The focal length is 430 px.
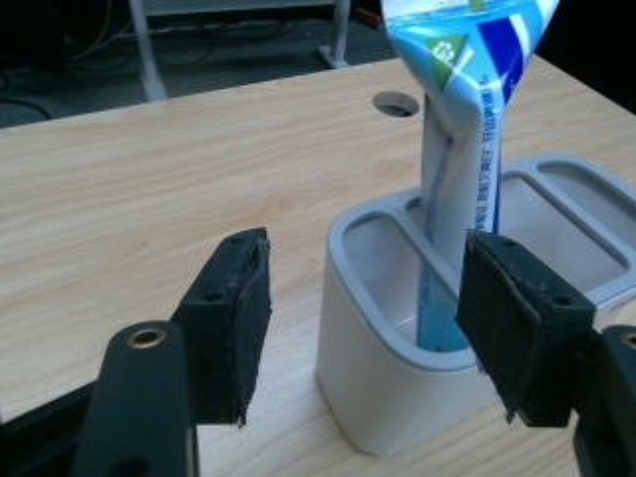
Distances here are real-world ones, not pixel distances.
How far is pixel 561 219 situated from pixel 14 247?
329mm

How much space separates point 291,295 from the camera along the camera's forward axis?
28.2 centimetres

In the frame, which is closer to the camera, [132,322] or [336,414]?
[336,414]

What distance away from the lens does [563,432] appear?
23.6 centimetres

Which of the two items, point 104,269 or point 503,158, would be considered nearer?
point 104,269

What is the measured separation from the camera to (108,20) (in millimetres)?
1631

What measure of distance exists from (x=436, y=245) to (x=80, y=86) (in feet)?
5.656

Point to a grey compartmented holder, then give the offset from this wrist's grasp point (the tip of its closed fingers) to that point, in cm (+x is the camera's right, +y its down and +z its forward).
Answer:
[370, 398], offset (1.0, 5.8, 6.2)

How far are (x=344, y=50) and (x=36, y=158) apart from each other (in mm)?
1617

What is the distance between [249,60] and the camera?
1.763m

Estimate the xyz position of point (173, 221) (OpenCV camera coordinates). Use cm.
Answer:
(-10.5, -1.2, 31.6)

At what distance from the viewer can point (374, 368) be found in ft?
0.512

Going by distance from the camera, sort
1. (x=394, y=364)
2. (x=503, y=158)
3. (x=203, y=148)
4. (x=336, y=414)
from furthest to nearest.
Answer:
(x=503, y=158) > (x=203, y=148) > (x=336, y=414) > (x=394, y=364)

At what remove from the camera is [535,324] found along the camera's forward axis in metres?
0.071

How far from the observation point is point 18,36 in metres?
1.315

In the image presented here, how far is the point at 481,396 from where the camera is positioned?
0.657ft

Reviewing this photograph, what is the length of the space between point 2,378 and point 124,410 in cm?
23.6

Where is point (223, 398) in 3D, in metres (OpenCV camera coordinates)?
(-0.017, 0.029, 0.077)
